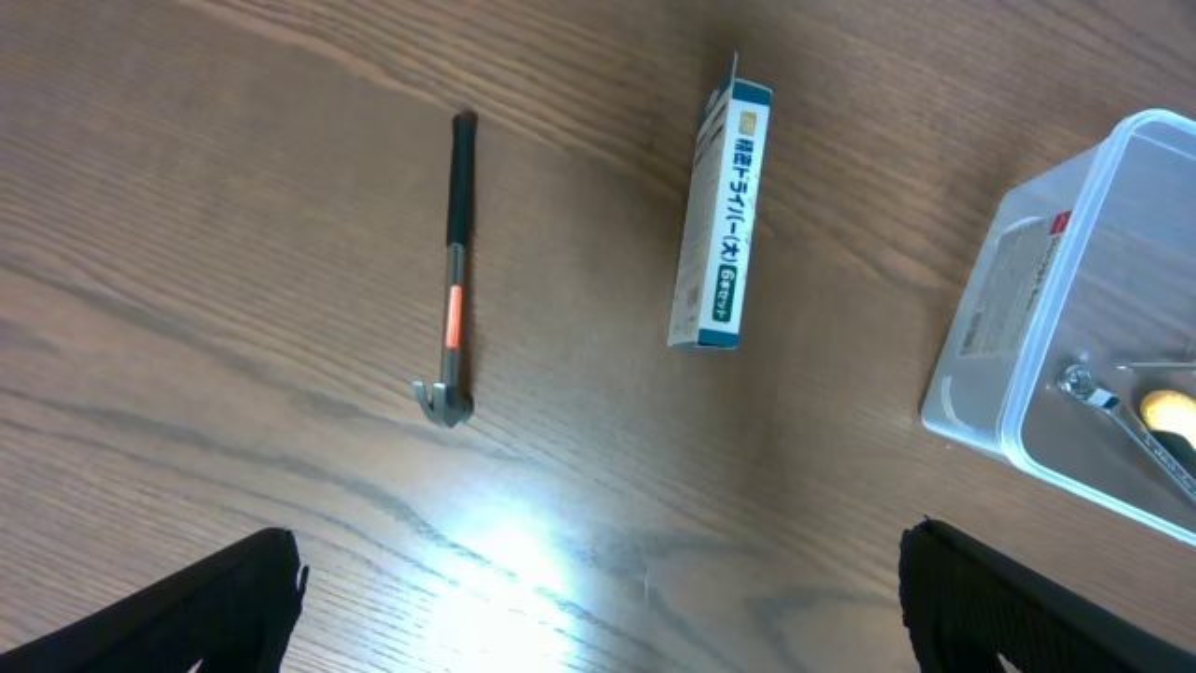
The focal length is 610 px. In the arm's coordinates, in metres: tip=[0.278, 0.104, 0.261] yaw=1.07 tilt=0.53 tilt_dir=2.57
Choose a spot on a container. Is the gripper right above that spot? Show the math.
Container: at (1028, 318)
Where the gripper would land: (580, 426)
Error right in the picture ~ 0.215 m
Error up in the picture ~ 0.059 m
Picture right, in the arm's axes = (cos(yaw), sin(yaw)) = (cos(1.07), sin(1.07)) = (0.480, 0.877)
Picture up, in the arm's axes = (-sin(yaw), cos(yaw)) = (-0.877, 0.480)
Move = error right * picture right + error up * picture up = 0.215 * (0.480, 0.877) + 0.059 * (-0.877, 0.480) = (0.051, 0.217) m
Goal = tip + move = (0.278, 0.104) + (0.051, 0.217) = (0.329, 0.321) m
Length of the move = sqrt(0.051**2 + 0.217**2) = 0.223 m
Lined up (within 0.02 m)? 0.223 >= 0.02, so no
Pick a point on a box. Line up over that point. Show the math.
Box: at (733, 131)
Where the gripper would land: (580, 426)
Error right in the picture ~ 0.073 m
Error up in the picture ~ 0.150 m
Picture right, in the arm's axes = (cos(yaw), sin(yaw)) = (cos(1.07), sin(1.07)) = (0.480, 0.877)
Picture up, in the arm's axes = (-sin(yaw), cos(yaw)) = (-0.877, 0.480)
Move = error right * picture right + error up * picture up = 0.073 * (0.480, 0.877) + 0.150 * (-0.877, 0.480) = (-0.097, 0.136) m
Goal = tip + move = (0.278, 0.104) + (-0.097, 0.136) = (0.181, 0.240) m
Length of the move = sqrt((-0.097)**2 + 0.136**2) = 0.167 m
Lined up before the move (within 0.02 m)? 0.167 >= 0.02, so no
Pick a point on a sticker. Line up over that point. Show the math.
Sticker: at (1028, 245)
Where the gripper would land: (580, 426)
Error right in the picture ~ 0.243 m
Error up in the picture ~ 0.102 m
Picture right, in the arm's axes = (cos(yaw), sin(yaw)) = (cos(1.07), sin(1.07)) = (0.480, 0.877)
Picture up, in the arm's axes = (-sin(yaw), cos(yaw)) = (-0.877, 0.480)
Move = error right * picture right + error up * picture up = 0.243 * (0.480, 0.877) + 0.102 * (-0.877, 0.480) = (0.027, 0.262) m
Goal = tip + move = (0.278, 0.104) + (0.027, 0.262) = (0.305, 0.366) m
Length of the move = sqrt(0.027**2 + 0.262**2) = 0.263 m
Lined up before the move (within 0.02 m)? 0.263 >= 0.02, so no
